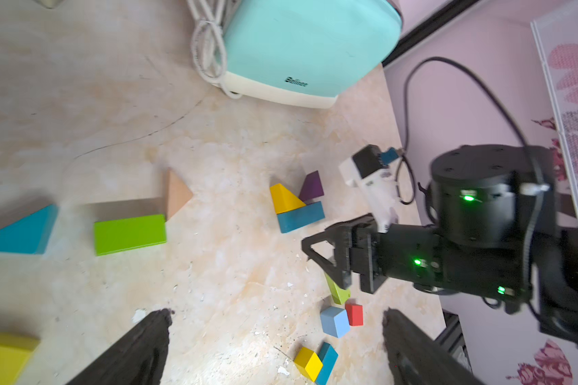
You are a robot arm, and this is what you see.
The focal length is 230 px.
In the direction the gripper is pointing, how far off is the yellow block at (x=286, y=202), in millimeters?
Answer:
235
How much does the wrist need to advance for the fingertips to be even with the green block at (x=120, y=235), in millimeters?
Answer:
115
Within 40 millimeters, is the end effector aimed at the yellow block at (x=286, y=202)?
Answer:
No
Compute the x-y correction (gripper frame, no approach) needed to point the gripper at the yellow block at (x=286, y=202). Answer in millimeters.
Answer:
22 to the right and 74 down
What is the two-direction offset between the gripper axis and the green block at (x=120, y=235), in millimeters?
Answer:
143 to the left and 41 down
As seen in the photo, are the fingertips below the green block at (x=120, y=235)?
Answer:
Yes
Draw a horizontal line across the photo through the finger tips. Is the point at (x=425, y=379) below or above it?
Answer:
Below
